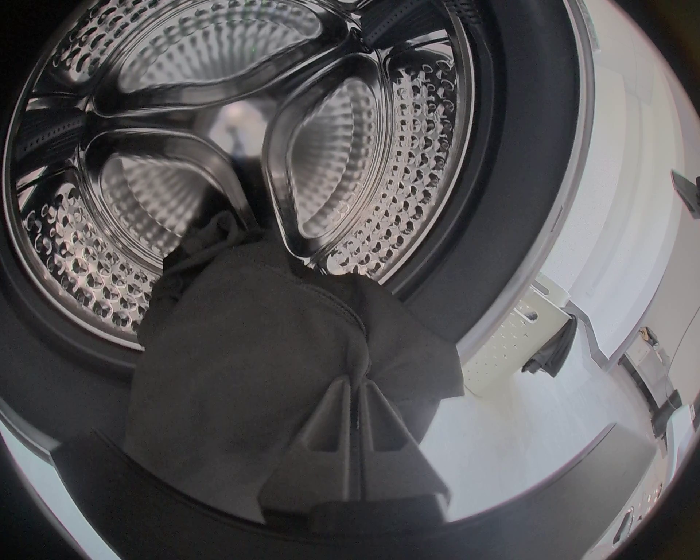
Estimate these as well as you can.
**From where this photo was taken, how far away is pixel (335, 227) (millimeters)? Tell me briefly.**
The camera is separated from pixel (335, 227) by 366 millimeters.

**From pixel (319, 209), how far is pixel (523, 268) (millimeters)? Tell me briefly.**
Straight-line distance, pixel (319, 209) to pixel (523, 268): 322 millimeters.

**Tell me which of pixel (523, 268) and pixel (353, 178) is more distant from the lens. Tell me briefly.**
Depth comparison of pixel (523, 268) and pixel (353, 178): the farther is pixel (353, 178).

